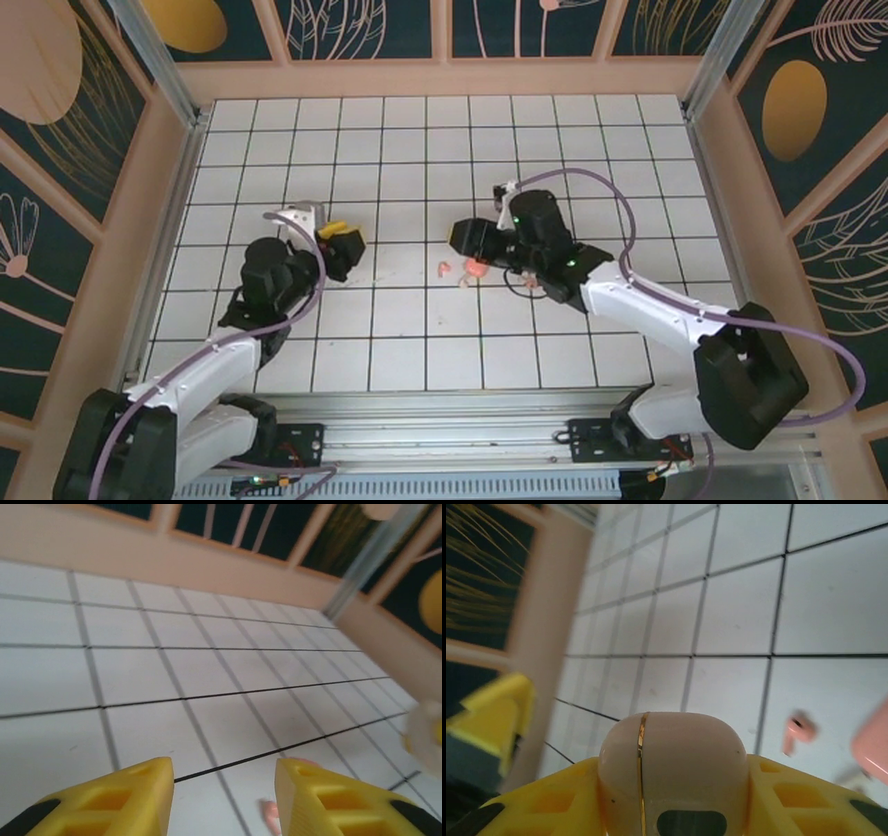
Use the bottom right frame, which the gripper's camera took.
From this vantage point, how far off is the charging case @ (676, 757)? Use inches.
I'd estimate 2.8 in.
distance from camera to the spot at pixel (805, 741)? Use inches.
About 8.3 in from the camera.
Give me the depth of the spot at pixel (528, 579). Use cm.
Maybe 64.2 cm.
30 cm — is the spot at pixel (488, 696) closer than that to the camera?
yes
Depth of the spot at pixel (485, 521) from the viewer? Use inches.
Roughly 23.0 in from the viewpoint.
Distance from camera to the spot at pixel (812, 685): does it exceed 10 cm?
yes
